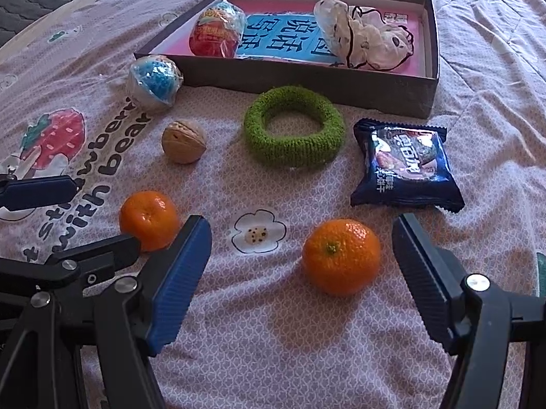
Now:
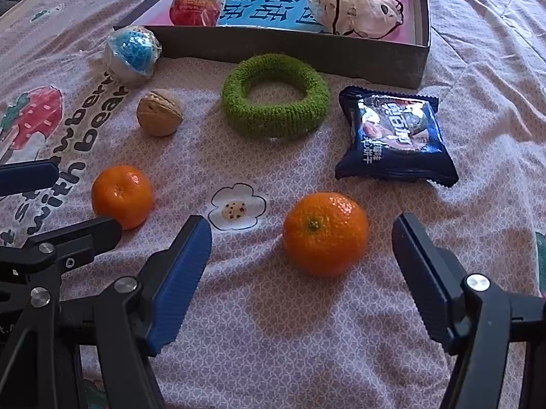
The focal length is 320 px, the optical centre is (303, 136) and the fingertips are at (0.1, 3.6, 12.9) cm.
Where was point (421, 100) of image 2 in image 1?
[430, 131]
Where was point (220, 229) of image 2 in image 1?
[242, 251]
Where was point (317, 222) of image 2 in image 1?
[335, 246]
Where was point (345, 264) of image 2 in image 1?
[360, 285]
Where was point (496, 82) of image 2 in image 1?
[502, 110]
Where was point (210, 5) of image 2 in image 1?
[229, 36]
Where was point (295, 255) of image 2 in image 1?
[314, 276]
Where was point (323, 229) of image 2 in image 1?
[340, 253]
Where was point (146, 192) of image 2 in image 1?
[172, 216]
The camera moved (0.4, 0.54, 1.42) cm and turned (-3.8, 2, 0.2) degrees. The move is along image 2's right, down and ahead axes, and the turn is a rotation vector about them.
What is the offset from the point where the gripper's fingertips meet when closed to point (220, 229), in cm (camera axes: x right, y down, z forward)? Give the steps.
In image 1: (242, 251)
Lens distortion: too large to triangulate
Estimated depth ≈ 16.4 cm
Right of the camera ≈ -4.5 cm
Down from the camera ≈ 5.0 cm
From the fingertips = (right, down, depth) - fingertips = (-4.5, 5.0, 16.4) - (0.1, 3.6, 12.9) = (-4.6, 1.4, 3.5) cm
Would the fingertips close on that exact spot? no
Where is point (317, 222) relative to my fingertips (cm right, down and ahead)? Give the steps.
In image 1: (335, 246)
Lens distortion: small
Without the rotation = (335, 246) rotated by (3.8, -2, -0.2) degrees = (324, 222)
Shift in x = 324 - 317 = 7 px, too small to triangulate
Estimated depth ≈ 13.8 cm
Right of the camera = (x - centre x) · depth / focal length = (317 - 303) · 13.8 / 320 = 0.6 cm
Down from the camera = (y - centre y) · depth / focal length = (222 - 136) · 13.8 / 320 = 3.7 cm
From the fingertips = (right, down, depth) - fingertips = (0.6, 3.7, 13.8) - (0.1, 3.6, 12.9) = (0.5, 0.1, 0.9) cm
Would the fingertips close on that exact spot? maybe
